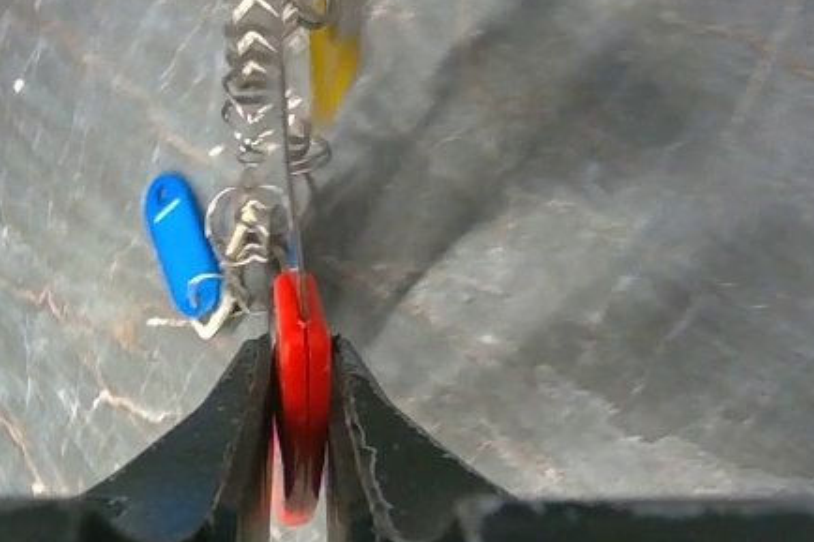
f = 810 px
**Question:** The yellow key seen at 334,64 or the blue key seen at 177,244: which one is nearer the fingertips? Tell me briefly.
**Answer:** It's the yellow key.

